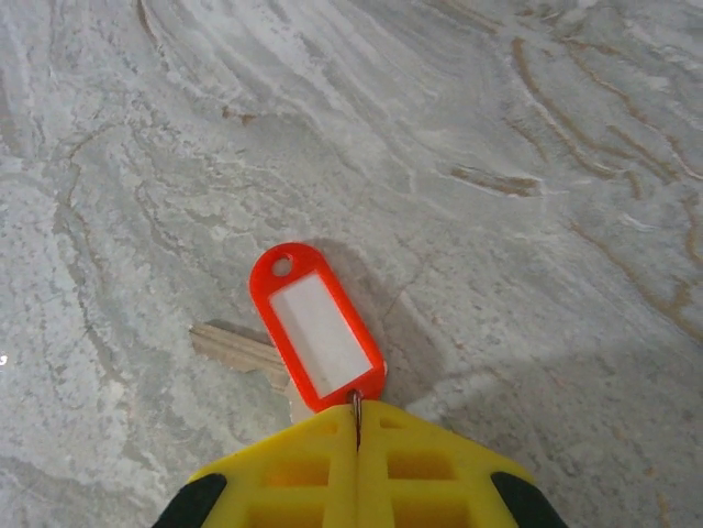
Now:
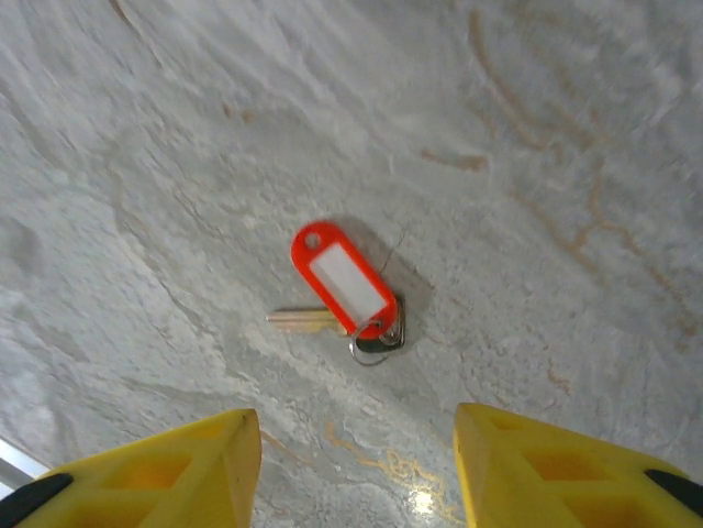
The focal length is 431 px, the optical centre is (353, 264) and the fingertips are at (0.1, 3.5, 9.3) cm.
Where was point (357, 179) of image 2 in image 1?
[366, 195]
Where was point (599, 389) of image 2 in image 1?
out of view
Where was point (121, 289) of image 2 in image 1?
[24, 304]
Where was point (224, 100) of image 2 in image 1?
[226, 102]
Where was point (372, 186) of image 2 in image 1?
[385, 204]
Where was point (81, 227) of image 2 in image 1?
[11, 221]
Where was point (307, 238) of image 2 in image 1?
[275, 262]
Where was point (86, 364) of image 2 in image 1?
out of view
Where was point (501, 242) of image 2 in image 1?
[562, 291]
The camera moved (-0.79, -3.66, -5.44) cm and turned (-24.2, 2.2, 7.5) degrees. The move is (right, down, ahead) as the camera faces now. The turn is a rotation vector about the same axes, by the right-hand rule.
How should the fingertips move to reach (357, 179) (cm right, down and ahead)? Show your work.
In image 1: (366, 195)
Lens distortion: small
Corrected for the turn = (366, 195) rotated by (24.2, -2.2, -7.5) degrees = (326, -19)
Parallax in y = -19 - 179 = -198 px
Pixels from centre = -19 - 264 = -283 px
Depth = (focal length * move down - pixels from centre * move ahead) / parallax = (431 * (-3.66) - (-283) * (-5.44)) / (-198) = (-1577.46 - 1539.52) / (-198) = -3116.98 / (-198) = 15.7 cm
Right of the camera = (x - centre x) * depth / focal length = (357 - 353) * 15.7 / 431 = 0.1 cm
Down from the camera = (y - centre y) * depth / focal length = (179 - 264) * 15.7 / 431 = -3.1 cm
From the fingertips = (right, down, depth) - fingertips = (0.1, -3.1, 15.7) - (0.1, 3.5, 9.3) = (0.0, -6.6, 6.4) cm
Is that point where the fingertips would close? no
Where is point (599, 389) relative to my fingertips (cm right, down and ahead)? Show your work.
In image 1: out of view, so can't triangulate
Depth by eye ≈ 15.8 cm
Right of the camera = (x - centre x) * depth / focal length = (599 - 353) * 15.8 / 431 = 9.0 cm
Down from the camera = (y - centre y) * depth / focal length = (389 - 264) * 15.8 / 431 = 4.6 cm
From the fingertips = (right, down, depth) - fingertips = (9.0, 4.6, 15.8) - (0.1, 3.5, 9.3) = (8.9, 1.1, 6.5) cm
Is that point where the fingertips would close? no
